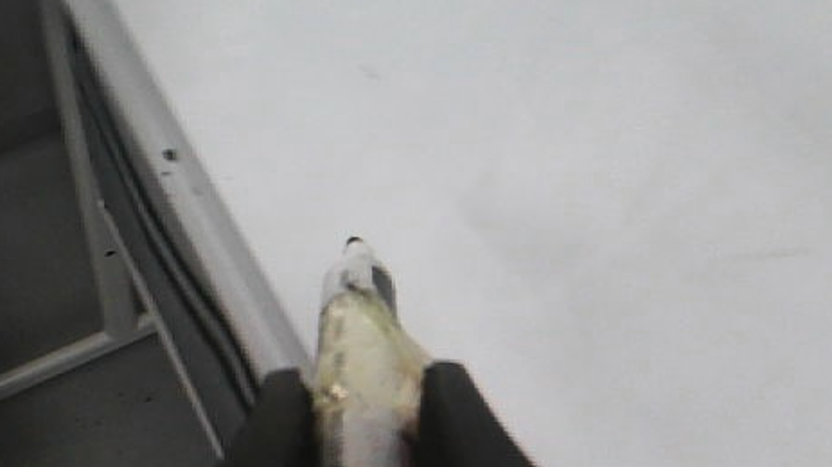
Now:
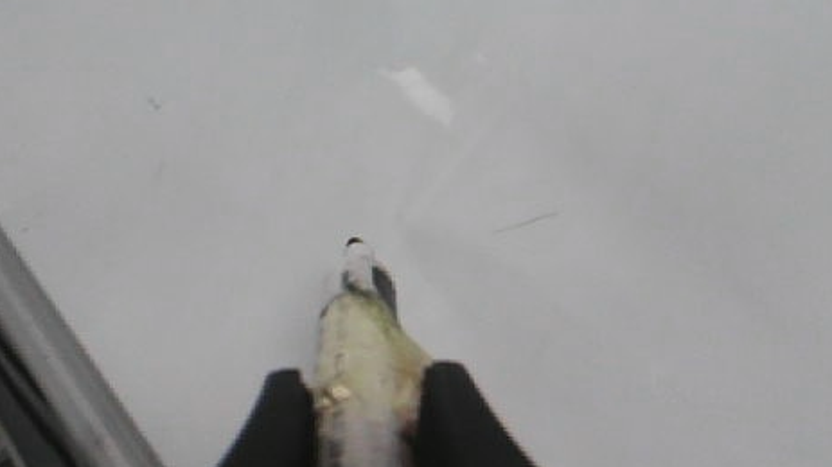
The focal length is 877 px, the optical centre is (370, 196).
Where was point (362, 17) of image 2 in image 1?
[601, 14]
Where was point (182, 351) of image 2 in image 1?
hidden
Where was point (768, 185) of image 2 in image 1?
out of view
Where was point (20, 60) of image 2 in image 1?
[235, 10]
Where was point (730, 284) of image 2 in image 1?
out of view
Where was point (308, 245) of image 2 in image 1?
[516, 244]
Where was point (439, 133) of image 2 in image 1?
[675, 152]
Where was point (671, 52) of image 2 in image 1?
out of view
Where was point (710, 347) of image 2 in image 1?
out of view
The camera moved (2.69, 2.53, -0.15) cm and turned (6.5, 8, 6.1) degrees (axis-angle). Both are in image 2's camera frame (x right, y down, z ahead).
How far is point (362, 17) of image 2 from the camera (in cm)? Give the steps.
Same point in image 1: (601, 14)
Lens distortion: small
With the camera's turn undone = (601, 14) rotated by (-6.5, -8, -6.1) degrees = (457, 103)
Parallax in x = 457 - 362 = 95 px
Pixels from centre = 457 - 370 = 87 px
Depth = (focal length * move right - pixels from centre * move ahead) / parallax = (877 * 2.69 - 87 * (-0.15)) / 95 = (2359.13 - (-13.05)) / 95 = 2372.18 / 95 = 25.0 cm
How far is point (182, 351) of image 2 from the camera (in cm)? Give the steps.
Same point in image 1: hidden, so can't triangulate
Depth ~ 26.8 cm
